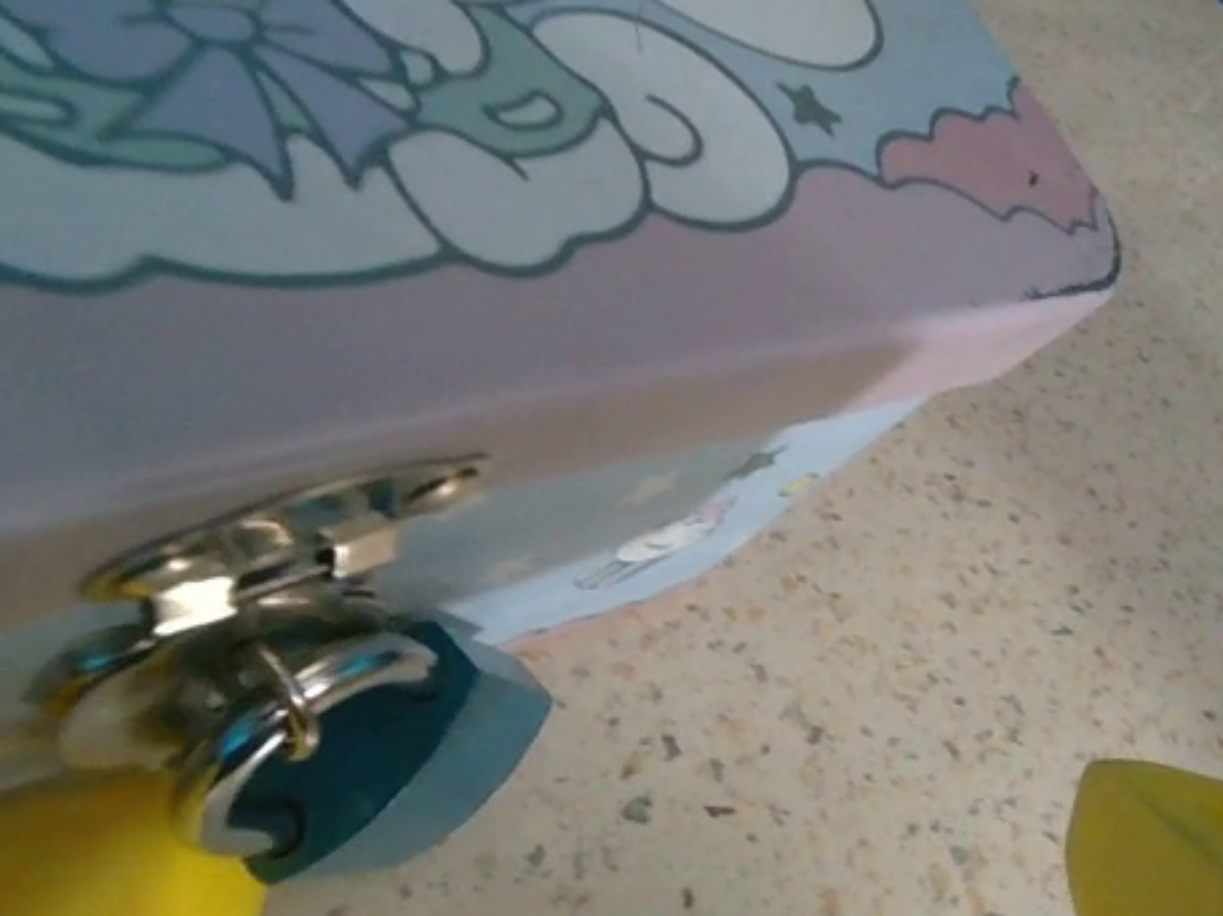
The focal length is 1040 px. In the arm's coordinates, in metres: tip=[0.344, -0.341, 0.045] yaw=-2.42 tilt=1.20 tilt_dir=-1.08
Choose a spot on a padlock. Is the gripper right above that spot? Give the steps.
Padlock: pixel (407, 738)
Spot straight below the gripper: (516, 892)
Error right in the image ≈ -0.024 m
Error up in the image ≈ 0.001 m
Image right, in the arm's axes = (cos(yaw), sin(yaw)) = (cos(-2.42), sin(-2.42)) = (-0.751, -0.661)
Image up, in the arm's axes = (-sin(yaw), cos(yaw)) = (0.661, -0.751)
Move = error right × image right + error up × image up = -0.024 × (-0.751, -0.661) + 0.001 × (0.661, -0.751) = (0.019, 0.015) m
New position = tip + move = (0.344, -0.341) + (0.019, 0.015) = (0.363, -0.326) m
Distance to move = √(0.019² + 0.015²) = 0.024 m
Lined up (within 0.02 m)? 0.024 ≥ 0.02, so no
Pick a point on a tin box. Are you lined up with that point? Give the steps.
Tin box: pixel (602, 113)
Spot straight below the gripper: (516, 892)
Error right in the image ≈ -0.031 m, ignoring height (the point only appears right of the landing spot because of the viewpoint)
Error up in the image ≈ 0.030 m
Image right, in the arm's axes = (cos(yaw), sin(yaw)) = (cos(-2.42), sin(-2.42)) = (-0.751, -0.661)
Image up, in the arm's axes = (-sin(yaw), cos(yaw)) = (0.661, -0.751)
Move = error right × image right + error up × image up = -0.031 × (-0.751, -0.661) + 0.030 × (0.661, -0.751) = (0.043, -0.002) m
New position = tip + move = (0.344, -0.341) + (0.043, -0.002) = (0.387, -0.343) m
Distance to move = √(0.043² + (-0.002)²) = 0.043 m
Lined up (within 0.02 m)? 0.043 ≥ 0.02, so no
